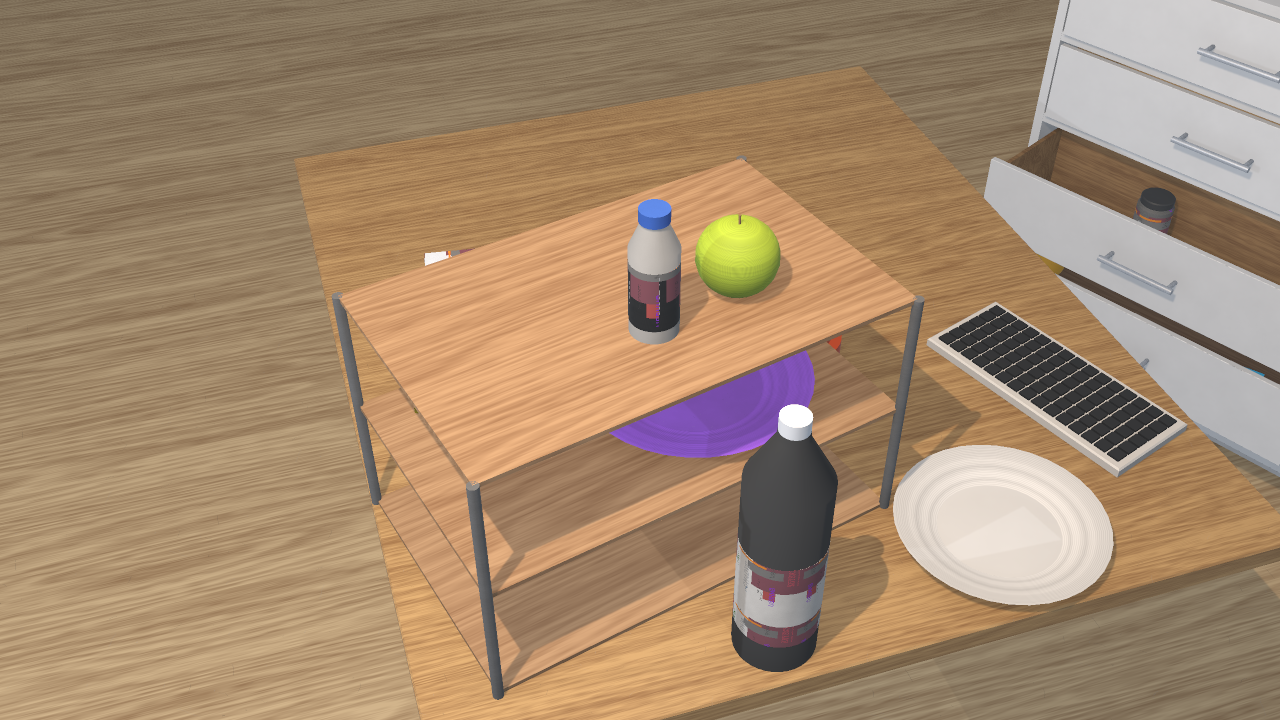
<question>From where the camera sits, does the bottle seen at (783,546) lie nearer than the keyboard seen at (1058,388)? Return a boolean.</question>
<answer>true</answer>
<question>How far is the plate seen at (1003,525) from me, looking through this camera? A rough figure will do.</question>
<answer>1.5 m</answer>
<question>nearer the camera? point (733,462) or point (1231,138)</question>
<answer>point (733,462)</answer>
